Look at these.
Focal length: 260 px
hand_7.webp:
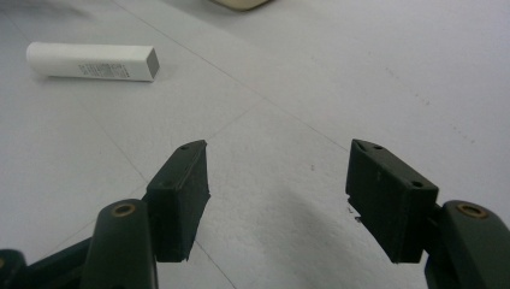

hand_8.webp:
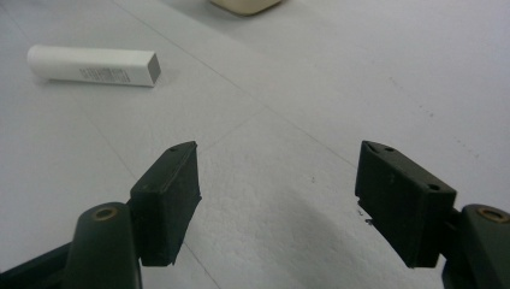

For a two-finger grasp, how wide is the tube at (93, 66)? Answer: 0.9 in
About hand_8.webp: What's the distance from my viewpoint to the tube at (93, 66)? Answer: 7.2 in
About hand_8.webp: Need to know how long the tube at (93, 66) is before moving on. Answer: 3.6 in
